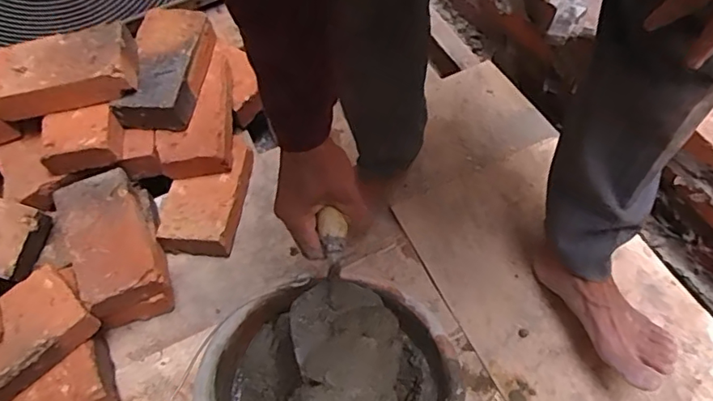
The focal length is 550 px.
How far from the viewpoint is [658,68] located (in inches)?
19.17

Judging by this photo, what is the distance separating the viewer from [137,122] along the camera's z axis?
77.5cm

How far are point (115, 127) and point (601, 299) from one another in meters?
0.68

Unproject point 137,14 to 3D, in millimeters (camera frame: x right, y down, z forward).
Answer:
(-413, -349, 1045)

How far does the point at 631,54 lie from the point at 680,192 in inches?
14.38

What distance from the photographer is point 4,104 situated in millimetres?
718

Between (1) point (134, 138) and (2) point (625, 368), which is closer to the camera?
(2) point (625, 368)

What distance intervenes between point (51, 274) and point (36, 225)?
0.274ft

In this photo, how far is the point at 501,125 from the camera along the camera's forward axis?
904 mm

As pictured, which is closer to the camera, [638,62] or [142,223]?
[638,62]

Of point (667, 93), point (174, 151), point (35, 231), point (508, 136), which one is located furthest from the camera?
point (508, 136)

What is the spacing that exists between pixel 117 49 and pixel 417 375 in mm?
562

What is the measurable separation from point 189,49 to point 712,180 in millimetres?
733

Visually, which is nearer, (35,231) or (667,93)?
(667,93)

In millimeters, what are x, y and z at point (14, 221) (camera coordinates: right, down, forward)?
(-435, 27, 693)

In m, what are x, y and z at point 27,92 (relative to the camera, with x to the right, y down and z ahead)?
(-0.422, -0.137, 0.705)

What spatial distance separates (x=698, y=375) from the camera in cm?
68.7

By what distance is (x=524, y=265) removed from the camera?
77.5cm

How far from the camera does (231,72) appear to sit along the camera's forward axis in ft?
2.90

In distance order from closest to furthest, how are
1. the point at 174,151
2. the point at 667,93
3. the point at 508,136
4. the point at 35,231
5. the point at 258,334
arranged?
1. the point at 667,93
2. the point at 258,334
3. the point at 35,231
4. the point at 174,151
5. the point at 508,136

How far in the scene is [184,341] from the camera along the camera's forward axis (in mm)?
714

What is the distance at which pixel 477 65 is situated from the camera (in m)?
0.99

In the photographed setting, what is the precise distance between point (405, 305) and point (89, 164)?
47.7 centimetres
